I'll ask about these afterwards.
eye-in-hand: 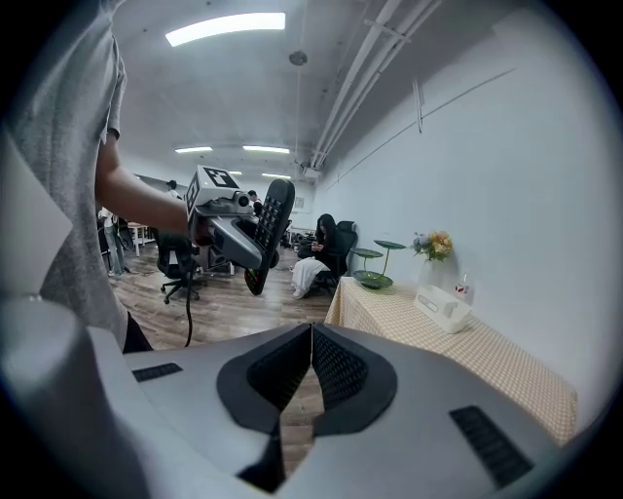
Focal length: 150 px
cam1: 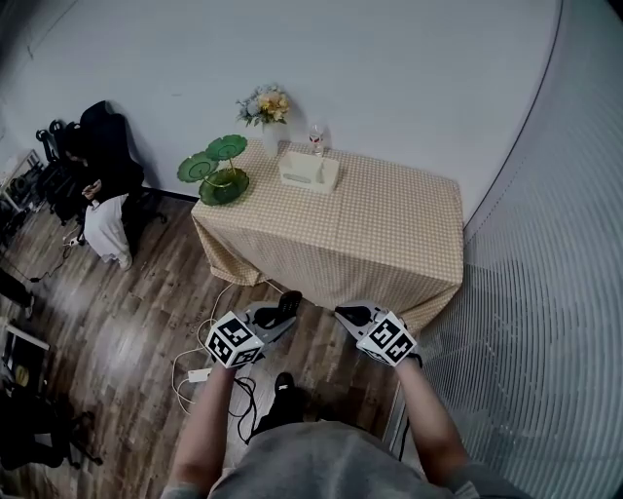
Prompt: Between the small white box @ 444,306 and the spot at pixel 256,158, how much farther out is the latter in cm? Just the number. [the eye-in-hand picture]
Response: 392.6

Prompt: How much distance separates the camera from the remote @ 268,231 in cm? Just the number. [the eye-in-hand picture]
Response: 16.8

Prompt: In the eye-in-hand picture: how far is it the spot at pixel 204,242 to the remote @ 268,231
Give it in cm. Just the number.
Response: 12.2

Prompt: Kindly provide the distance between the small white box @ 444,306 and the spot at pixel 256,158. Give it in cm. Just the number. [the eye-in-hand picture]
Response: 571.2

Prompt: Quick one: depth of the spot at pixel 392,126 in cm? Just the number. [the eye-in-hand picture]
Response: 127.5

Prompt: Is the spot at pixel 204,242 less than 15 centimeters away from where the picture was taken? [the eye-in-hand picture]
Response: no

